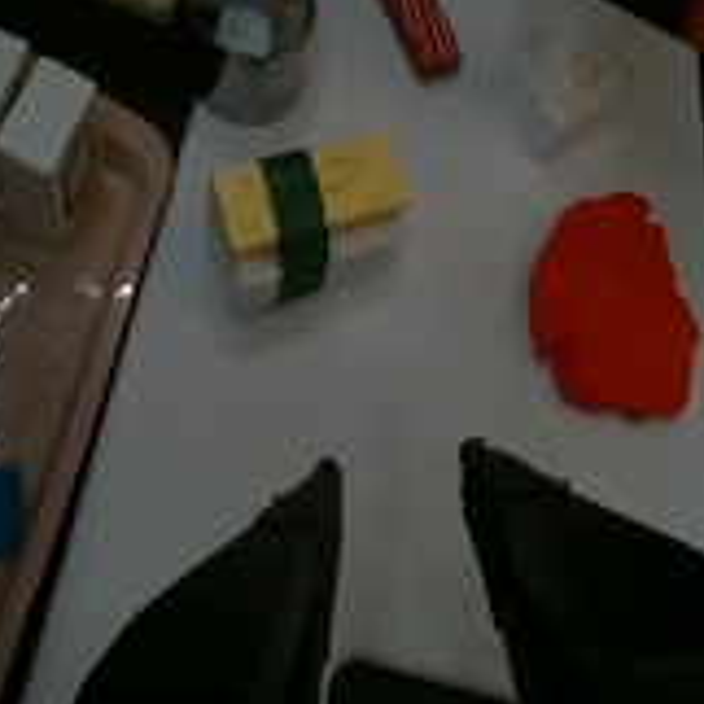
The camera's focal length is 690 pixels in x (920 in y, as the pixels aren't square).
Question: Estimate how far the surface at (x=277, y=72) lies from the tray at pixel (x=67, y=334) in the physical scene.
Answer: 0.112m

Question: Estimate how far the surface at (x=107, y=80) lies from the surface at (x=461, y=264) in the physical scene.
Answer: 0.161m

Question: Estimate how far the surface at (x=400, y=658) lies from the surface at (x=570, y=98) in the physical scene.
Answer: 0.212m

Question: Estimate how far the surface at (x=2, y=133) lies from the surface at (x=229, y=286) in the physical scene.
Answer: 0.083m

